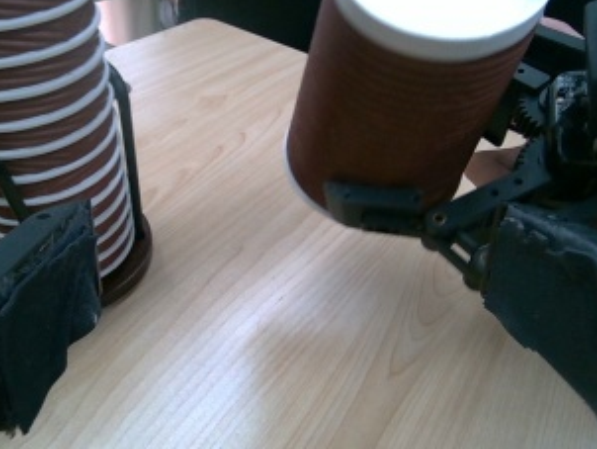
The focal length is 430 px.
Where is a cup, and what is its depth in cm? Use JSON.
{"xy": [424, 36], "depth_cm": 12.4}
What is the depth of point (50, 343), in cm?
7.7
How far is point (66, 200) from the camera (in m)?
0.215
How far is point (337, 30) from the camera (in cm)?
14.2
